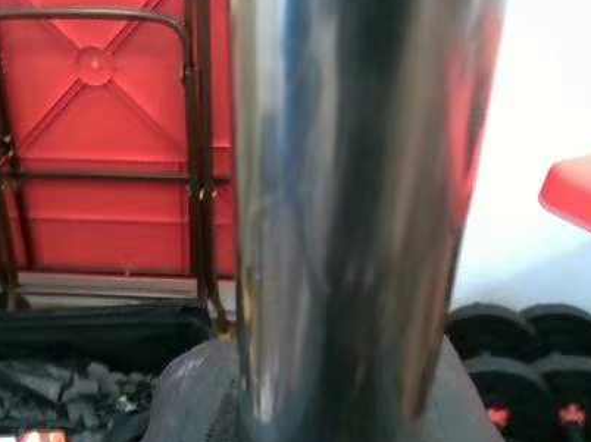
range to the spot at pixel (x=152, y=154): 106.2 cm
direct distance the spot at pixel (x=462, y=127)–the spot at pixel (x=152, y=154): 102.0 cm
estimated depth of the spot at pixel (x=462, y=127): 8.8 cm
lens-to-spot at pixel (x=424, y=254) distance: 9.5 cm
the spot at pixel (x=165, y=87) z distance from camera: 100.5 cm
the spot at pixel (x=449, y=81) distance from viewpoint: 8.3 cm
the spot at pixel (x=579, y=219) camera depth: 45.5 cm
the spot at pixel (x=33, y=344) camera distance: 89.4 cm
